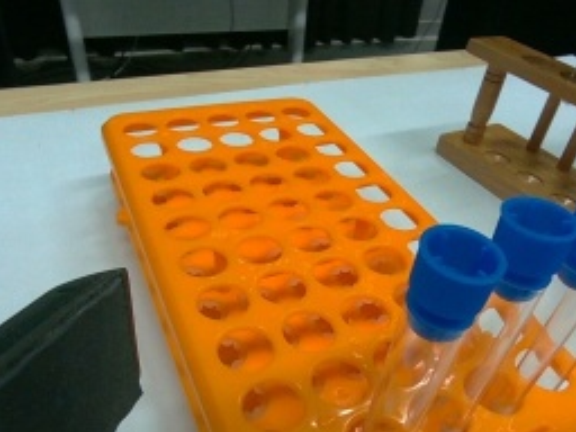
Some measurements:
Q: For a robot that picked up the orange rack at (273,223), which way would it carry it to reach the pale brown wooden rack at (502,158), left or right in the frame?
A: Right.
Q: I need the orange rack at (273,223) at the blue cap at (453,304). Do I move it left or right in the picture?
A: Right.
Q: To get to the pale brown wooden rack at (502,158), which way along the depth axis does the blue cap at (453,304) move, closer to the camera or farther from it?
A: Farther.
Q: Ignoring horizontal offset, is the pale brown wooden rack at (502,158) down or up from the blue cap at (453,304) in the frame?
A: Up.
Q: Does the blue cap at (453,304) have a width smaller than 30 mm?
A: Yes.
